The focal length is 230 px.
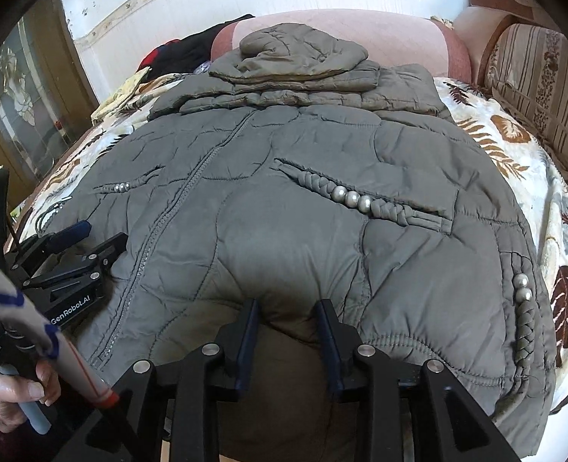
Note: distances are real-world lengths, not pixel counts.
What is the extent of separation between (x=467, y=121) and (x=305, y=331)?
389 mm

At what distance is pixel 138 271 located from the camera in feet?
0.418

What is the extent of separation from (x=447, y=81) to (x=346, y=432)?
721 mm

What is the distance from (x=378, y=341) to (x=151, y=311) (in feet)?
0.385

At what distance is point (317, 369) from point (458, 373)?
6.5 centimetres

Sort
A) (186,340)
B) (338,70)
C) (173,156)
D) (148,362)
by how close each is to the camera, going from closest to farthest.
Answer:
(148,362) → (186,340) → (173,156) → (338,70)

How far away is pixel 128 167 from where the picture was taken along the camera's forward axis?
24.0 centimetres

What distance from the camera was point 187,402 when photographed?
48mm

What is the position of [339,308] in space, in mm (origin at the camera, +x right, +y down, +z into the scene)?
(27, 37, 105)

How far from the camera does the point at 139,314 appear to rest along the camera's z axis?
10.8 centimetres

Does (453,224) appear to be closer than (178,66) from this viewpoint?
Yes

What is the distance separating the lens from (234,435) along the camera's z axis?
0.070 metres

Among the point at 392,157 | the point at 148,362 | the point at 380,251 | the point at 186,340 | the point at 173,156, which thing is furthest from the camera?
the point at 173,156

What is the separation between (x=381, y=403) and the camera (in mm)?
47

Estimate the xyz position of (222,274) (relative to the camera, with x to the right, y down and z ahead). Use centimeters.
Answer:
(-3.2, 2.2, 11.8)

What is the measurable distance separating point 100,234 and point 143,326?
124mm

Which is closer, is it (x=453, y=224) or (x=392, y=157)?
(x=453, y=224)

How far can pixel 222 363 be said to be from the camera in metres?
0.070

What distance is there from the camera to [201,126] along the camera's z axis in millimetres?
268

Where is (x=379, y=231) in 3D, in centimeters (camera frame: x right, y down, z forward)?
(5.4, 0.0, 12.5)

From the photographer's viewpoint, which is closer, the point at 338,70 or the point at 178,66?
the point at 338,70

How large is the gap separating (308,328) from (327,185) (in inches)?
3.65

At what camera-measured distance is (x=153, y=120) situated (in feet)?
1.109
